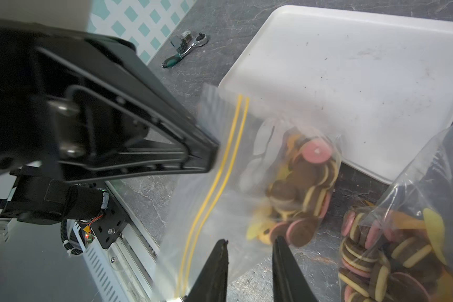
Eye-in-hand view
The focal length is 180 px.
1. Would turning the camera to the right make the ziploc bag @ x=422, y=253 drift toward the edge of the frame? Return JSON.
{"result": "no"}
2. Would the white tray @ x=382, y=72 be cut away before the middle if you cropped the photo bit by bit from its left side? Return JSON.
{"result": "no"}
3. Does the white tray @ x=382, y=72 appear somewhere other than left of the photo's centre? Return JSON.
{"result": "yes"}
